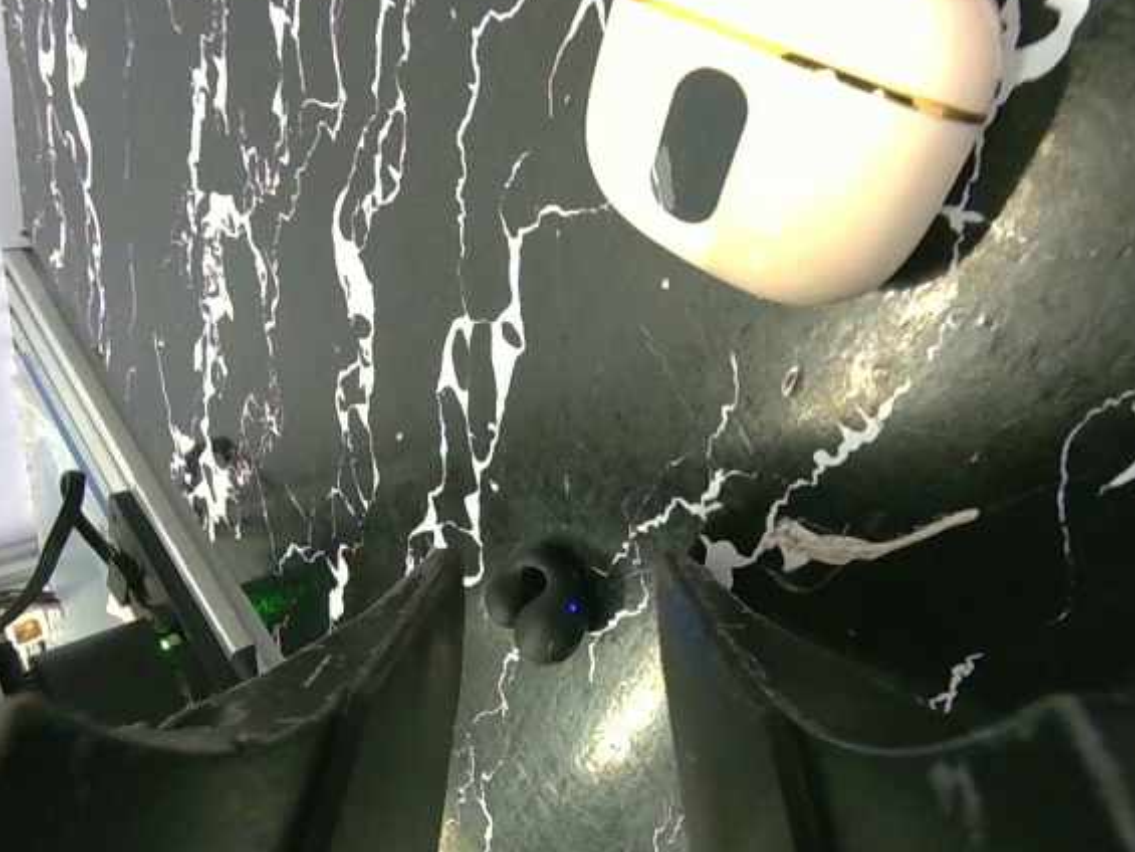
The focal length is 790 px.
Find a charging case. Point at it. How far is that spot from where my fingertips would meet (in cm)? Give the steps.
Where the fingertips would meet: at (554, 563), depth ≈ 14.9 cm
Charging case: at (786, 119), depth ≈ 9.1 cm
Ahead = object depth − fingertip depth = 9.1 − 14.9 = -5.8 cm
Right of the fingertips ≈ 2.8 cm
Down from the fingertips ≈ -5.9 cm
Total distance = √(ahead² + right² + down²) = √((-5.8)² + 2.8² + (-5.9)²) = 8.7 cm
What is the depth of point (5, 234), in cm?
49.6
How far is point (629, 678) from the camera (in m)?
0.170
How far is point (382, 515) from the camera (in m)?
0.230
